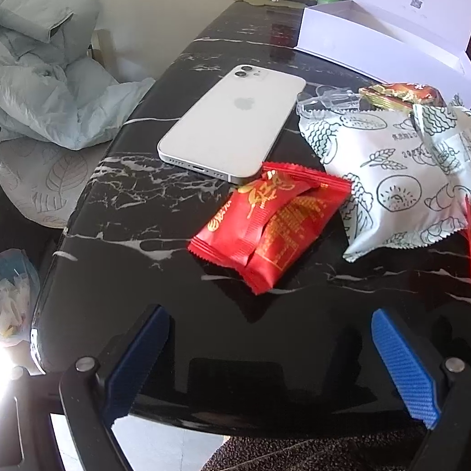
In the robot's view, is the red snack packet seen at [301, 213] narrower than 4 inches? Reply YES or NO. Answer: YES
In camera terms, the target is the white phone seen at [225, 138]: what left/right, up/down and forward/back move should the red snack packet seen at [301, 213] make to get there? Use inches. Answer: left by 1.7, up by 2.1, forward by 1.9
